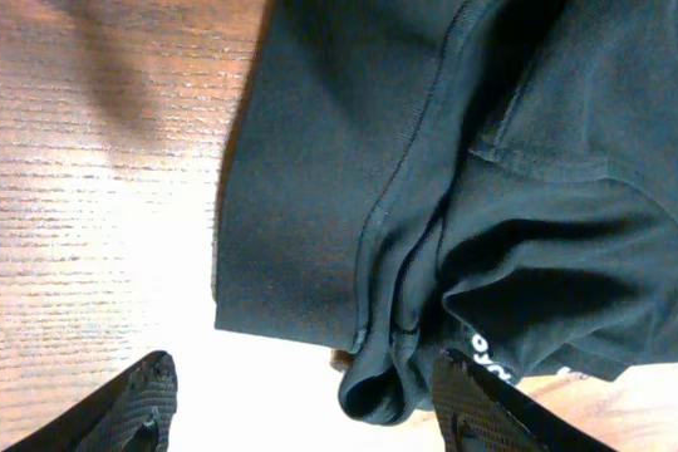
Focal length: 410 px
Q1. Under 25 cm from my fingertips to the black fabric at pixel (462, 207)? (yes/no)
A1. yes

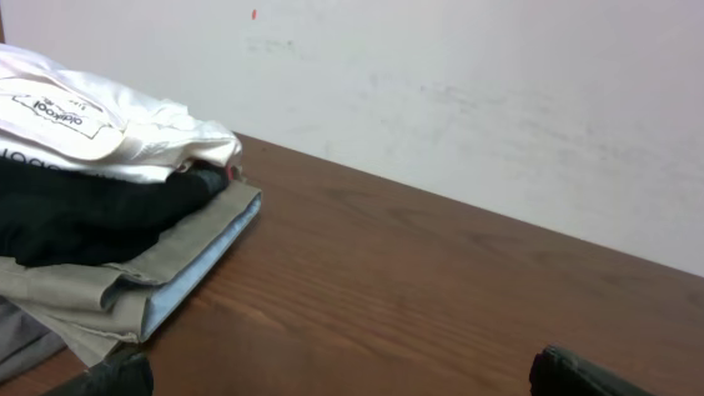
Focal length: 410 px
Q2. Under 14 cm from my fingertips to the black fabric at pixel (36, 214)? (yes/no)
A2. no

